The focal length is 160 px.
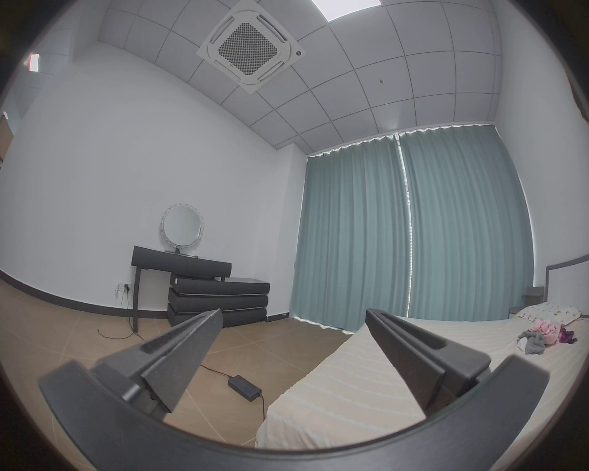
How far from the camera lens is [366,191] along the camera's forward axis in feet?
6.909

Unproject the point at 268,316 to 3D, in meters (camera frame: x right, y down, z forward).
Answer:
(-0.359, 1.137, 2.066)

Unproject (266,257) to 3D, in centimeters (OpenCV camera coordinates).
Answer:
(-41.4, 32.4, 231.3)

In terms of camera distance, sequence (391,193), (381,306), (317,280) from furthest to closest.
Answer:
1. (317,280)
2. (391,193)
3. (381,306)

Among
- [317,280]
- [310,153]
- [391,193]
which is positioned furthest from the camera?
[310,153]

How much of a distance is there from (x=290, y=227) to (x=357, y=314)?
157.4 centimetres

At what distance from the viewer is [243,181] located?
2267mm

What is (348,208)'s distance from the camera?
2231 mm

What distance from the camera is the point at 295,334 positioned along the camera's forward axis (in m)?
1.738

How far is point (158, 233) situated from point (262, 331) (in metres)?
1.598

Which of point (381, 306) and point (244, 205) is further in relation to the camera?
point (244, 205)

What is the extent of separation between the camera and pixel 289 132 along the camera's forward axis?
2.369 m

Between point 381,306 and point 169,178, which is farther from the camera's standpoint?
point 381,306

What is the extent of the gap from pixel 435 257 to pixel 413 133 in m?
1.842

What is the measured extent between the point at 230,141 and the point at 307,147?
4.525 feet

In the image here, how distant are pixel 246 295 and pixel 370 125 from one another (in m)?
2.980

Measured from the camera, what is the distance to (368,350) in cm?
64.9

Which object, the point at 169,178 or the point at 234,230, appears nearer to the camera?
the point at 169,178

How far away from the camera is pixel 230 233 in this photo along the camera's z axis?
2093mm

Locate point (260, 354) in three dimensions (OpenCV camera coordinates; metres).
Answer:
(-0.301, 1.040, 1.184)

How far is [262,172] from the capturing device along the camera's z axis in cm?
256.0

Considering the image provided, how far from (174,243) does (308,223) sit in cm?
192.1

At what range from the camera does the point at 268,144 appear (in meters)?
2.668
